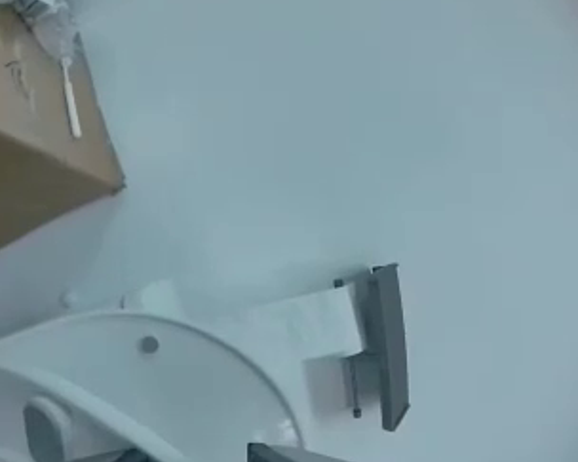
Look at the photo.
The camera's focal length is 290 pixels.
Is point x=18, y=115 set back farther from the camera than point x=191, y=57? Yes or no?
No
Seen from the camera, which is farther off, point x=126, y=240 or the toilet seat at x=181, y=379? Tell me briefly.
It's point x=126, y=240.
So how far away from us is point x=348, y=229 in this picture, in cm? Tell me briefly.
The camera is 49.3 centimetres from point x=348, y=229.
